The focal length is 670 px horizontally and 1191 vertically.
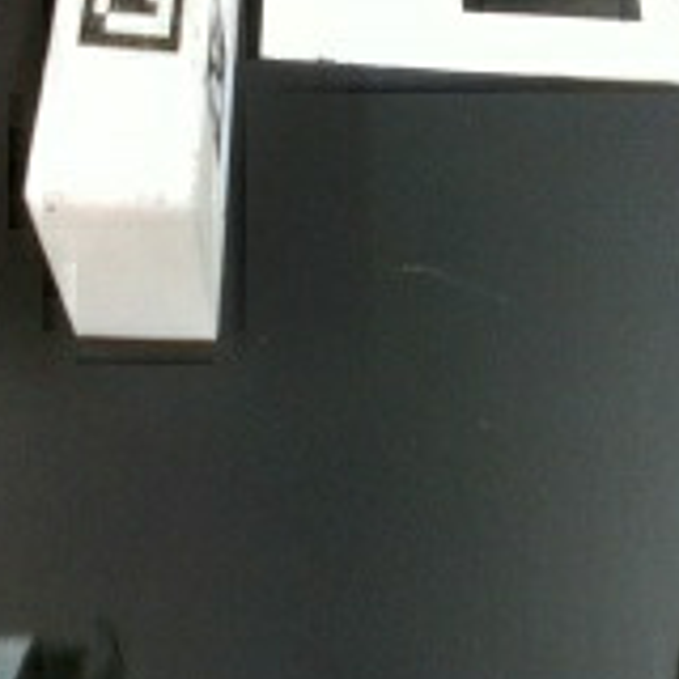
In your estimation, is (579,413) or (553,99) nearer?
(579,413)

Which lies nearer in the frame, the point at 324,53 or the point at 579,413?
the point at 579,413

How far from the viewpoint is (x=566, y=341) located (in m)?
0.151

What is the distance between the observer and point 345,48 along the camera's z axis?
0.172 meters

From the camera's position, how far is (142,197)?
12.3 centimetres

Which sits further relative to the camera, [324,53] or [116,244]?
[324,53]

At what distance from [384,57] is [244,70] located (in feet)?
0.117

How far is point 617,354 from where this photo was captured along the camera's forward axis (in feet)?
0.494

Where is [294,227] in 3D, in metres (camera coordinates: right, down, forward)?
(-0.010, -0.015, 0.157)

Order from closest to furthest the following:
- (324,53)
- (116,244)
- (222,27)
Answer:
(116,244) → (222,27) → (324,53)

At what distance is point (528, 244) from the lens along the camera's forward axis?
158 mm

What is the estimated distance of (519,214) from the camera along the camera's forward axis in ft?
0.524

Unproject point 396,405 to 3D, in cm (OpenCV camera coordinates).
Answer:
(1.3, 0.8, 14.6)

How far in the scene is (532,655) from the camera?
13.3cm

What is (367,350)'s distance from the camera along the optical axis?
150mm

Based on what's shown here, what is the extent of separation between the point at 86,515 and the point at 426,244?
0.081 m

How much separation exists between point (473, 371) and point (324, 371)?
3.3 centimetres

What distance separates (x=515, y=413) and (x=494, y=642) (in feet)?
0.095

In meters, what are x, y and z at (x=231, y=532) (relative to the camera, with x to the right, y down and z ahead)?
(-0.022, 0.022, 0.138)

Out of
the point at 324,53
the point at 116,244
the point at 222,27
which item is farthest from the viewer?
the point at 324,53

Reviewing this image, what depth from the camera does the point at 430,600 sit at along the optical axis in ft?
0.443

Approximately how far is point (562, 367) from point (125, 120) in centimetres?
9.7

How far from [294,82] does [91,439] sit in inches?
2.69
